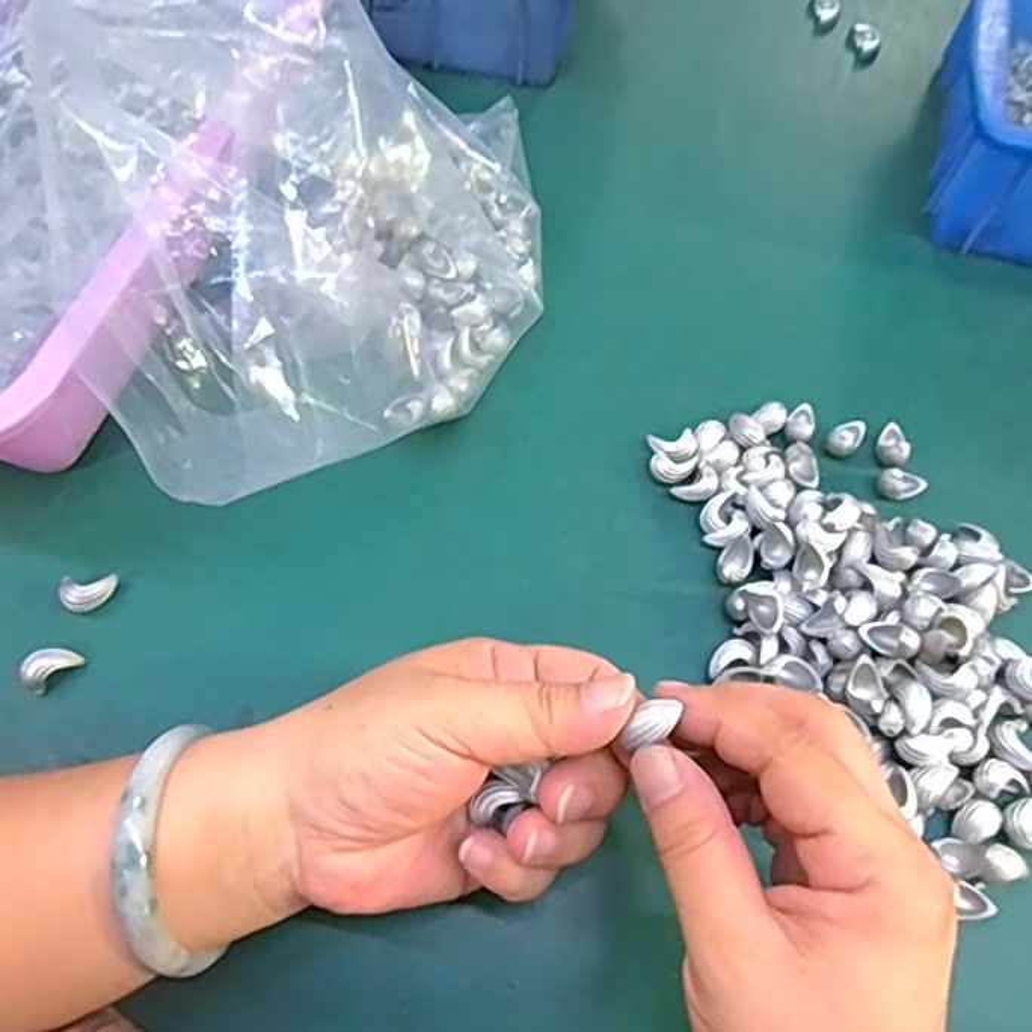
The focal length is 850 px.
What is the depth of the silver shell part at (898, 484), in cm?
35.3
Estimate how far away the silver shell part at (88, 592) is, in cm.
32.0
